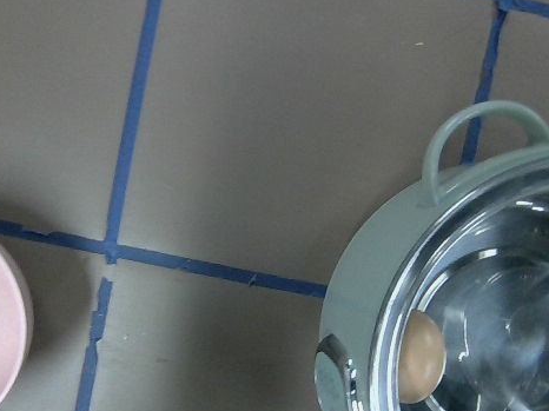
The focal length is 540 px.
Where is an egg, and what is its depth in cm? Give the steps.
Location: (422, 346)
Edges: (422, 312), (422, 399)
Apparent size = 399 - 312 = 87 px
Physical size ≈ 5.4 cm
Depth = focal length × physical size / apparent size = 540 × 5.4 / 87 = 33.5 cm
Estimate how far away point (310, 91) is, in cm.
40.9
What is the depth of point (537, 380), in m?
0.39
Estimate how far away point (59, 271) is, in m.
0.41
